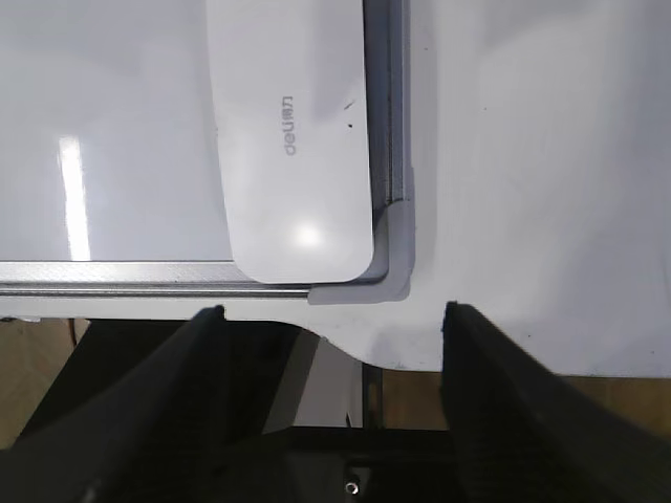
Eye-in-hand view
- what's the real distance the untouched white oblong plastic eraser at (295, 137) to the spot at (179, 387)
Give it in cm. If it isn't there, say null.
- 13.3cm.
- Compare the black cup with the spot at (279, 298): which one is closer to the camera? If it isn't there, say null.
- null
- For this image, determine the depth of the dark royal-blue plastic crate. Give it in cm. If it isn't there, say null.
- null
